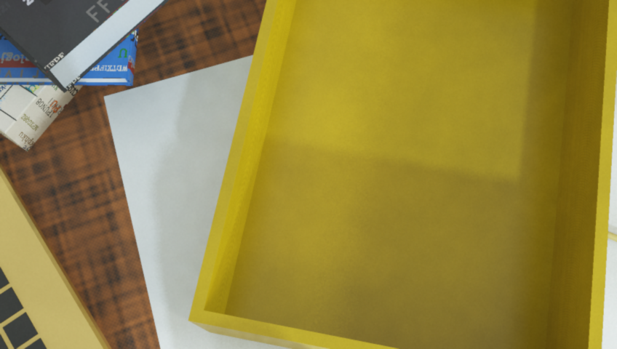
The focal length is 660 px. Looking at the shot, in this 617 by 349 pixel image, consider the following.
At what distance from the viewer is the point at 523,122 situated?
44.9cm

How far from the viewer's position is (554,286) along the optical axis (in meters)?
0.41

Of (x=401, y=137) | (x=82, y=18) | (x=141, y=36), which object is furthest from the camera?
(x=141, y=36)

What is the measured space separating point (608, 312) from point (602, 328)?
3.21 inches

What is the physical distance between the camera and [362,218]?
0.43 metres

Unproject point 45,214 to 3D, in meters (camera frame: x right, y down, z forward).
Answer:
(-0.175, 0.026, 0.438)

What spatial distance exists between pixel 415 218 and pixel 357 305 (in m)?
0.07

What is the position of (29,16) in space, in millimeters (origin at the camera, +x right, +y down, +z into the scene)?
(-169, -96, 399)

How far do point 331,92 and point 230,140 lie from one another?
7.8 cm

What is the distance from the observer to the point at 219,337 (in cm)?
41.1

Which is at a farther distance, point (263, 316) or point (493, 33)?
point (493, 33)

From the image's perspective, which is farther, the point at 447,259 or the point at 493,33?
the point at 493,33

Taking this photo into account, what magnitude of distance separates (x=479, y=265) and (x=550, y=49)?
6.55 inches

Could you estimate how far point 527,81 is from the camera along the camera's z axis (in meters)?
0.46

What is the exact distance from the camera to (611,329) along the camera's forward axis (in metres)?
0.41

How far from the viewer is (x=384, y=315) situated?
16.14 inches

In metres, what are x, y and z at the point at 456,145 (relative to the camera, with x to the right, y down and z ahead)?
(0.100, -0.020, 0.445)

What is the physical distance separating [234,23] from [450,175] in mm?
190

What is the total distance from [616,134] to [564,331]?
0.15 m

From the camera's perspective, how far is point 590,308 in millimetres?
342

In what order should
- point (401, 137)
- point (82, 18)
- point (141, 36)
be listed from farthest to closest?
point (141, 36) > point (401, 137) > point (82, 18)

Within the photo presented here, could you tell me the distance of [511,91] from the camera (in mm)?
456
